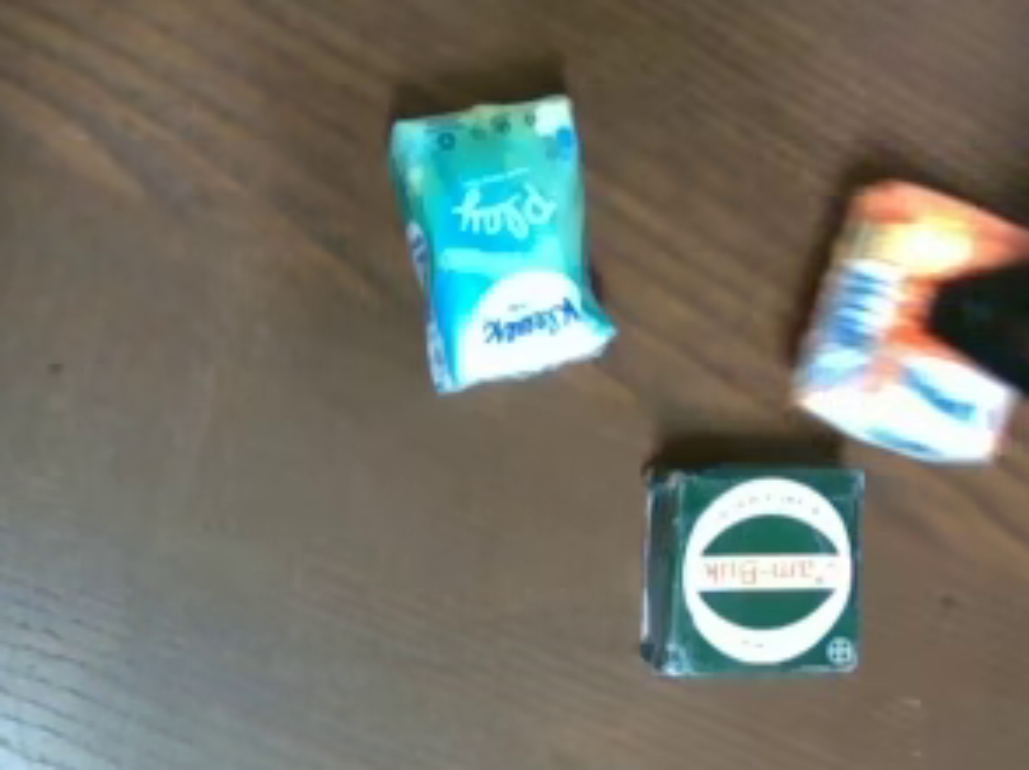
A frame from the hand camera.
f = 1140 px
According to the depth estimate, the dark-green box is 34 cm from the camera.
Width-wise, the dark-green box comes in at 7 cm.
